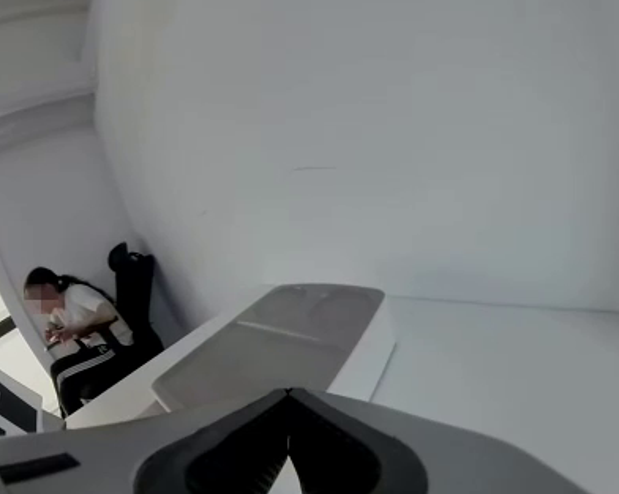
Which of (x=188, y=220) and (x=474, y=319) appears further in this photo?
(x=188, y=220)

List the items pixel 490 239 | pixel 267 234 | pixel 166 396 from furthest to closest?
pixel 267 234 > pixel 490 239 > pixel 166 396

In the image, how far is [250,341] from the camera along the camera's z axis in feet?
0.85

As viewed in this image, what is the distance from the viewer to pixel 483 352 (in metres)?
0.24

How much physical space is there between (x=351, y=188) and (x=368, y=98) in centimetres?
14.2

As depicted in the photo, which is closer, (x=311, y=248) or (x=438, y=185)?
(x=438, y=185)

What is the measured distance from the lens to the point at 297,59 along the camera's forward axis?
0.35m

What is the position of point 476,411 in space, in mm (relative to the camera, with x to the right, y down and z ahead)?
(170, 157, 179)

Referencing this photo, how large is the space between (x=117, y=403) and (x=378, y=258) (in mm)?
555

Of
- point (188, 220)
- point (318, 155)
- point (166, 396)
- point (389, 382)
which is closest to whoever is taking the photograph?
point (166, 396)

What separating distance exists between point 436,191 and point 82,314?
1.41 metres

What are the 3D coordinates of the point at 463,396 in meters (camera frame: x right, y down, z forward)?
(0.166, 0.153, 0.200)

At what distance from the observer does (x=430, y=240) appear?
1.144ft

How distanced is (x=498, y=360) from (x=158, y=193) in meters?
1.15

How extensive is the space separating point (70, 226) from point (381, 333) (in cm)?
189.2

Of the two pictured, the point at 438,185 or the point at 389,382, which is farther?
the point at 438,185

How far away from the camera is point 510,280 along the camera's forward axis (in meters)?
0.29

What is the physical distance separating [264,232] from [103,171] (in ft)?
5.20

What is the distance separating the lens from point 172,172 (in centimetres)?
75.0

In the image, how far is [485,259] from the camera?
0.999ft

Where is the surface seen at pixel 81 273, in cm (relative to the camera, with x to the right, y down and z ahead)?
(-150.9, 13.9, 118.0)

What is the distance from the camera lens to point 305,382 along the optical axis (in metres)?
0.18

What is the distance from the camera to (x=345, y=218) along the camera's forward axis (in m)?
0.43
